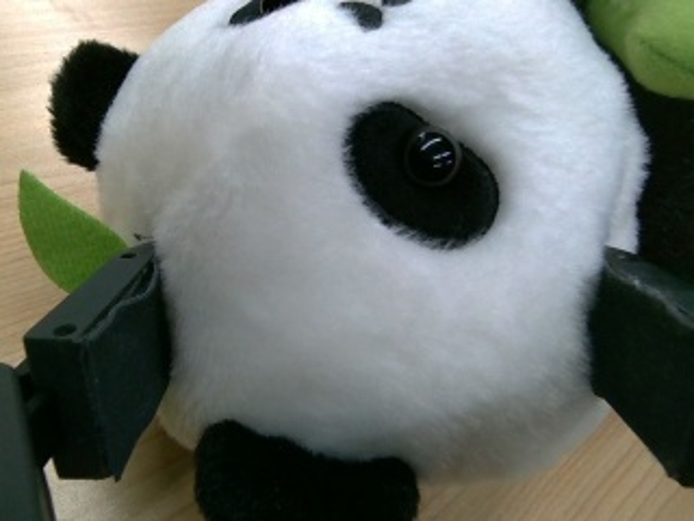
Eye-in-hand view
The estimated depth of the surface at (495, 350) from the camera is 0.071m.
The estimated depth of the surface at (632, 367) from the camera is 0.071m.
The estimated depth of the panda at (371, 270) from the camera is 0.069m.
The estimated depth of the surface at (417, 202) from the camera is 0.072m.
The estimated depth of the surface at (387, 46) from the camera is 0.073m.
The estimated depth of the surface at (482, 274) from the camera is 0.071m.
